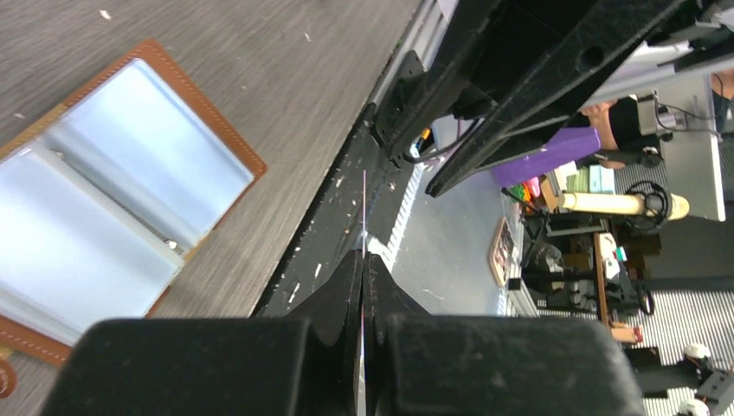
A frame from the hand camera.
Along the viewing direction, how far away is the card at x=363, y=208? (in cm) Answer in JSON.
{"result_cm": 40.0}
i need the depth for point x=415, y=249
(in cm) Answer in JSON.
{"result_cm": 47.6}
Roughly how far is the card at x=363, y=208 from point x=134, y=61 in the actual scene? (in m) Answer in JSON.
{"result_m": 0.248}
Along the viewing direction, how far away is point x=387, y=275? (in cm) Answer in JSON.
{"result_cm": 11.0}
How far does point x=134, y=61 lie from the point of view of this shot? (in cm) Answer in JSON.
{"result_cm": 20.1}
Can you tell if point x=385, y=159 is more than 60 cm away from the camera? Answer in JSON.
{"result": false}
